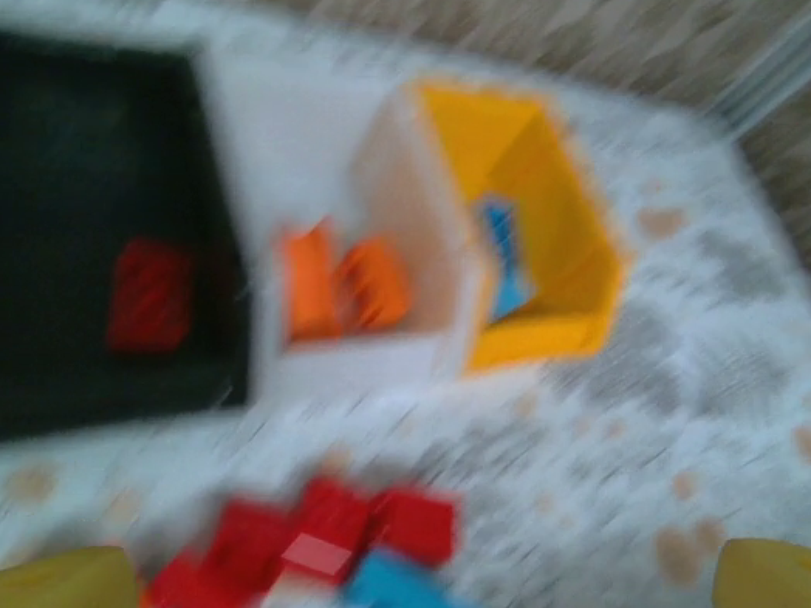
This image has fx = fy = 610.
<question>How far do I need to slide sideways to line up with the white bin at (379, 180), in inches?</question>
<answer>0.9 left</answer>
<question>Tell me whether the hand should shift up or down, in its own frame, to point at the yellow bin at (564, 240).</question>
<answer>down</answer>
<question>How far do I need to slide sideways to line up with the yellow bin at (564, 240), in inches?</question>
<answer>3.9 right</answer>
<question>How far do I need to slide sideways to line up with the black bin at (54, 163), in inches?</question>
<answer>7.3 left</answer>
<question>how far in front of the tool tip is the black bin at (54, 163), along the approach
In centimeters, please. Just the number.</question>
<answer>24.7</answer>
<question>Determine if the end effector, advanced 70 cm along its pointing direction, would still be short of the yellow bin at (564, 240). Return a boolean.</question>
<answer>False</answer>
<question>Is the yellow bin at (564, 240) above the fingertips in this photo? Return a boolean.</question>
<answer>True</answer>
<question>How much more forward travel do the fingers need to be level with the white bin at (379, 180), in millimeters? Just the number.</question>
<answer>309</answer>
